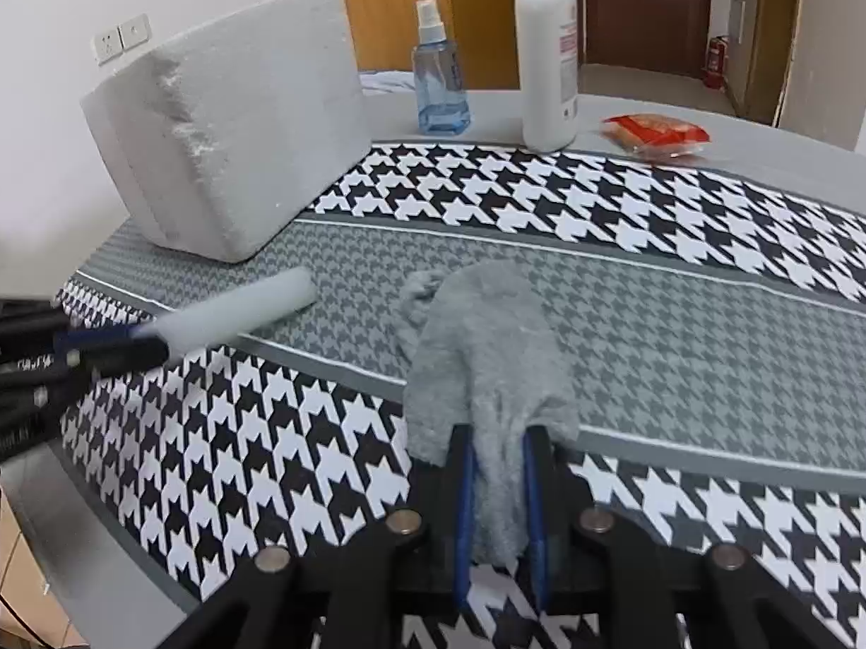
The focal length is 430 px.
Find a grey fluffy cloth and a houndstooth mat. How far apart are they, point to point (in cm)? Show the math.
Grey fluffy cloth: at (480, 340), depth ≈ 14.3 cm
Houndstooth mat: at (780, 524), depth ≈ 12.3 cm
Gap in the image plane ≈ 13.0 cm
Depth gap = 14.3 − 12.3 = 2.0 cm
Total distance = √(gap in the image plane² + depth gap²) = √(13.0² + 2.0²) = 13.2 cm
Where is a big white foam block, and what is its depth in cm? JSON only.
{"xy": [229, 128], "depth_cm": 20.8}
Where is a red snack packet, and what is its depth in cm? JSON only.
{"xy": [657, 132], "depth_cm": 29.5}
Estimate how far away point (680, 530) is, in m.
0.129
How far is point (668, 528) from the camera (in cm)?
13.0
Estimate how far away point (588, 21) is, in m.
2.915
